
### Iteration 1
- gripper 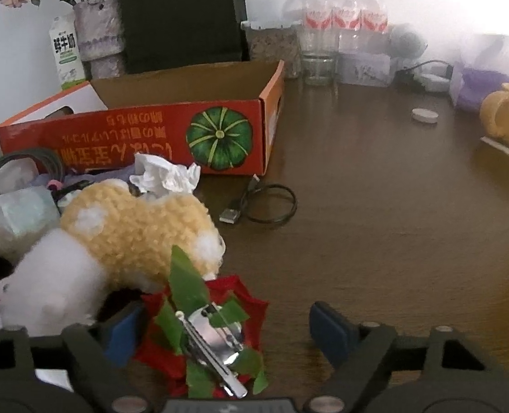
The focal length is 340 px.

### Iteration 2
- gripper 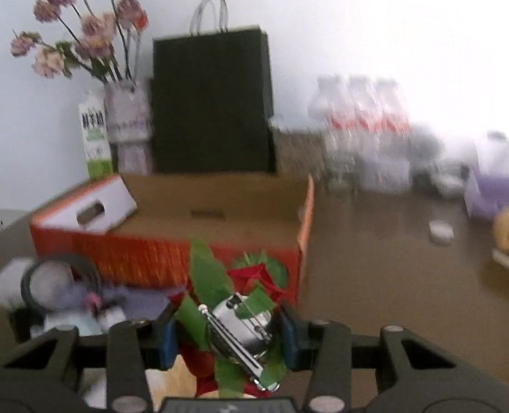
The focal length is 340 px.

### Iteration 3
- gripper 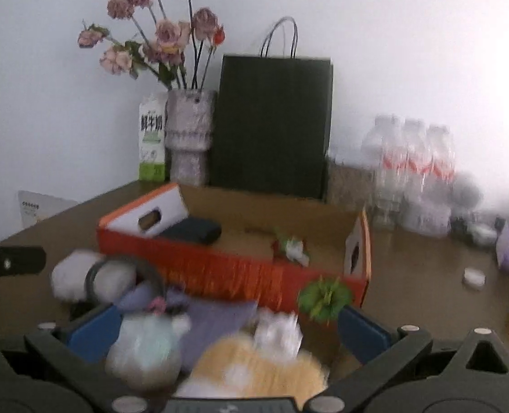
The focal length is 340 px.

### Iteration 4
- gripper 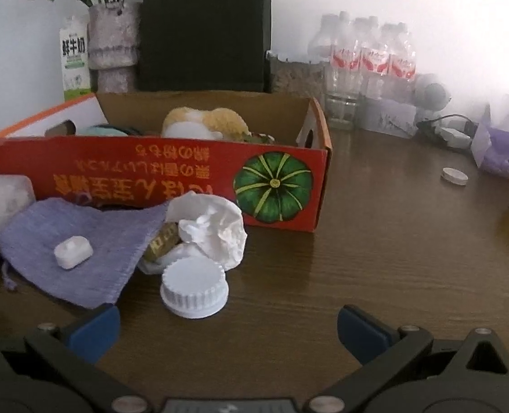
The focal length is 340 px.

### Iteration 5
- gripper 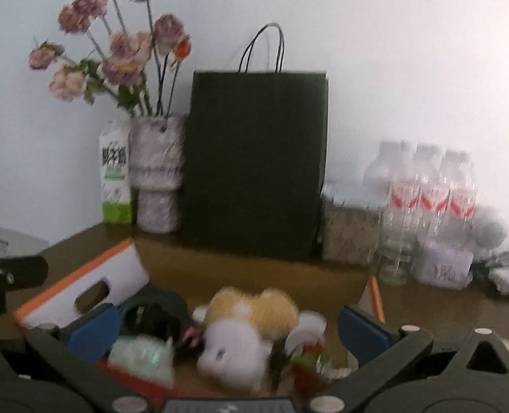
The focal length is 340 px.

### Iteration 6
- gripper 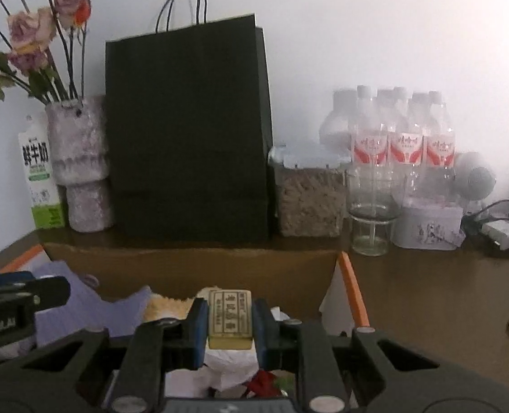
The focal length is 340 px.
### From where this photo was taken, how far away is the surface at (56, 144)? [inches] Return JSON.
{"answer_in": 19.8}

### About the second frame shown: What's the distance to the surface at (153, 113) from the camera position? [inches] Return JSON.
{"answer_in": 29.1}

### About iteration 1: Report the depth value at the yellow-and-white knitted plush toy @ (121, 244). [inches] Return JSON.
{"answer_in": 6.6}

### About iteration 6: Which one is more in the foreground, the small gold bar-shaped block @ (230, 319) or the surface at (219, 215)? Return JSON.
{"answer": "small gold bar-shaped block @ (230, 319)"}

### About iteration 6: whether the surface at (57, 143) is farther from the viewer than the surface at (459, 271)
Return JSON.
{"answer": true}

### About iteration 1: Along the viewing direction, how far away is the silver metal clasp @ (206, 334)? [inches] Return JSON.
{"answer_in": 5.2}

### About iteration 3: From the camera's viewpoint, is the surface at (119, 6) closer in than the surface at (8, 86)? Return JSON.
{"answer": true}

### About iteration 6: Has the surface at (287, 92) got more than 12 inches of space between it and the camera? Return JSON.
{"answer": true}

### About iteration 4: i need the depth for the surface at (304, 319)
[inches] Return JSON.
{"answer_in": 7.6}

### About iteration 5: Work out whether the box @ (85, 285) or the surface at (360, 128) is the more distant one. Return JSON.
{"answer": "surface at (360, 128)"}

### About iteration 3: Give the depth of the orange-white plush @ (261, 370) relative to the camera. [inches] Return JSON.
{"answer_in": 8.5}

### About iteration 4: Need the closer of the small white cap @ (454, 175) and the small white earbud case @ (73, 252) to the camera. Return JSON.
{"answer": "small white earbud case"}

